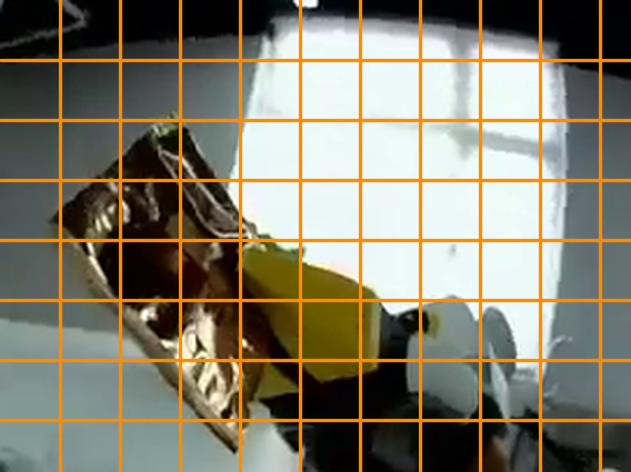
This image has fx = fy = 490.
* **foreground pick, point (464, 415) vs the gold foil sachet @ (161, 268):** The gold foil sachet @ (161, 268)
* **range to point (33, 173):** 2.78 meters
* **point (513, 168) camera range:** 2.41 meters
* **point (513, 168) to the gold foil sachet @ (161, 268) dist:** 2.57 meters
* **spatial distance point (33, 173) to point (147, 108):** 0.87 meters
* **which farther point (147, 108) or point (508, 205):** Point (147, 108)
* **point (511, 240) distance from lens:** 2.32 meters
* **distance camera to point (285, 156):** 2.59 meters
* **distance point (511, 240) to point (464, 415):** 2.35 meters
